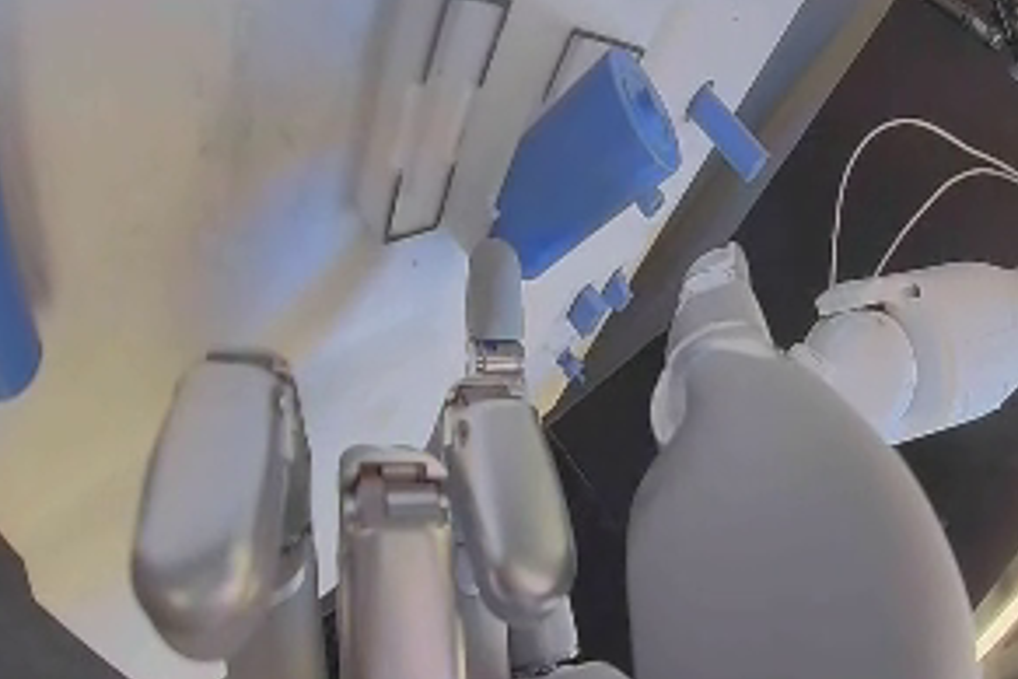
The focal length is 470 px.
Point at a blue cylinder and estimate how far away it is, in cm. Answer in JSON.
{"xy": [606, 148], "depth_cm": 11.8}
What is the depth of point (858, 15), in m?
0.394
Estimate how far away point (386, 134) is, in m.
0.098
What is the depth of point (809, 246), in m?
0.680
